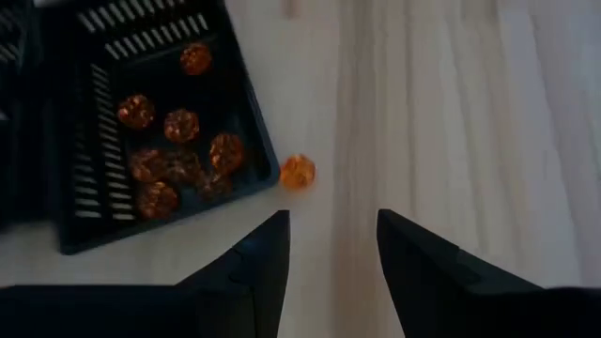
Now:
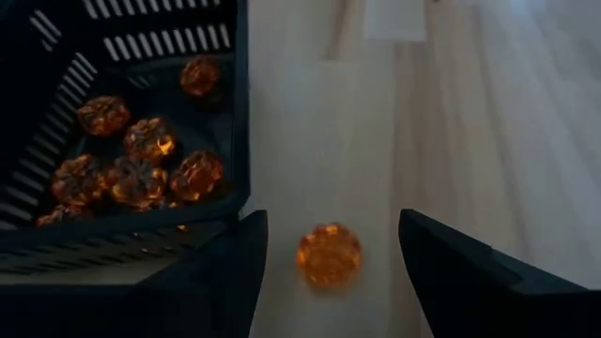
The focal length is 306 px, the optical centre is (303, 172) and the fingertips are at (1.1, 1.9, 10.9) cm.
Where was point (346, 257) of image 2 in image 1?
[307, 175]
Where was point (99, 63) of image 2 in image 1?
[106, 66]
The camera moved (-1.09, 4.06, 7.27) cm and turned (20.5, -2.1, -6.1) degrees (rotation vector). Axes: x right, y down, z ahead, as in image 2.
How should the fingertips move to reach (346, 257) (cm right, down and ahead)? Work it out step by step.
In image 1: (307, 175)
Lens distortion: small
With the camera's turn undone = (307, 175) rotated by (-20.5, 2.1, 6.1) degrees = (312, 291)
Parallax in x = 312 − 346 = -34 px
Pixels from centre = 312 − 303 = 9 px
Depth = (focal length × move right − pixels from centre × move ahead) ÷ parallax = (306 × (-1.09) − 9 × 7.27) ÷ (-34) = (-333.54 − 65.43) ÷ (-34) = -398.97 ÷ (-34) = 11.7 cm
Right of the camera = (x − centre x) × depth ÷ focal length = (346 − 303) × 11.7 ÷ 306 = 1.6 cm
Down from the camera = (y − centre y) × depth ÷ focal length = (257 − 172) × 11.7 ÷ 306 = 3.2 cm
From the fingertips = (right, down, depth) − fingertips = (1.6, 3.2, 11.7) − (1.1, 1.9, 10.9) = (0.5, 1.3, 0.8) cm
Would closing now pinch that exact spot? maybe
